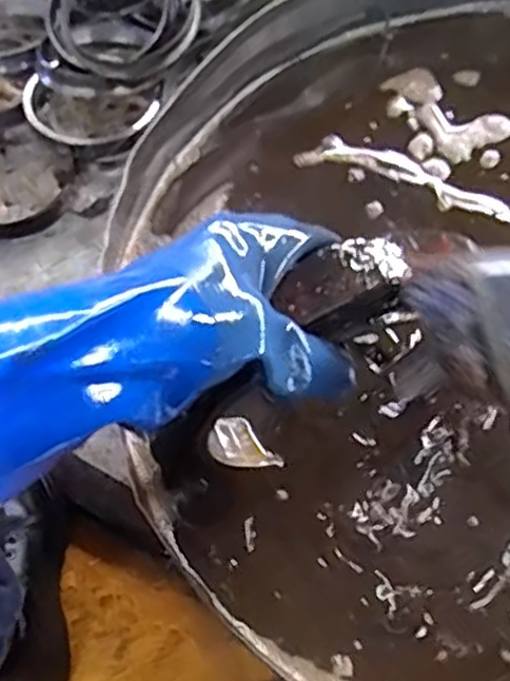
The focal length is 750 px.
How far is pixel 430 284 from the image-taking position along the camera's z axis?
335 mm

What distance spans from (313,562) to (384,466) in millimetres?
78

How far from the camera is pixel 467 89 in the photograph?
61.3 cm

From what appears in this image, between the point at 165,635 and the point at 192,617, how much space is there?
3.3 cm

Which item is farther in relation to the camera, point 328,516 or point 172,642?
point 172,642

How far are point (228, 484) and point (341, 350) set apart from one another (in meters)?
0.154

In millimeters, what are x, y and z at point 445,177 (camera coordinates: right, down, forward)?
(144, -123, 584)

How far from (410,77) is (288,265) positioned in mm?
321

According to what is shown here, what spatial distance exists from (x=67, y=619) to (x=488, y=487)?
502 mm

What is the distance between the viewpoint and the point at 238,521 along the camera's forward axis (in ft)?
1.599

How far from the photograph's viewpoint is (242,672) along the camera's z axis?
30.01 inches

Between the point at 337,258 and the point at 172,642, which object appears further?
the point at 172,642

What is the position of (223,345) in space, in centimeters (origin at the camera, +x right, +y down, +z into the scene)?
(-1.4, 0.2, 33.7)

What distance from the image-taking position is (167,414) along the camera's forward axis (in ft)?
1.151

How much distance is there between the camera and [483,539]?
48.2 cm

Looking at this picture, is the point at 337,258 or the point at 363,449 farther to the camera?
the point at 363,449

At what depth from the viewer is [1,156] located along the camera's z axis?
997mm

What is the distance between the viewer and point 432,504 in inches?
19.39

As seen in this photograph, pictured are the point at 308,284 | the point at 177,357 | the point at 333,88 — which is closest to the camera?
the point at 177,357

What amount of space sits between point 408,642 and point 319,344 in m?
0.211

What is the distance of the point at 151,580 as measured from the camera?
79.6 centimetres

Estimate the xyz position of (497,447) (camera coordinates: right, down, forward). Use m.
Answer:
(0.159, 0.071, 0.502)

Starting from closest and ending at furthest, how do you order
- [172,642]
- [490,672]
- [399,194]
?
[490,672]
[399,194]
[172,642]
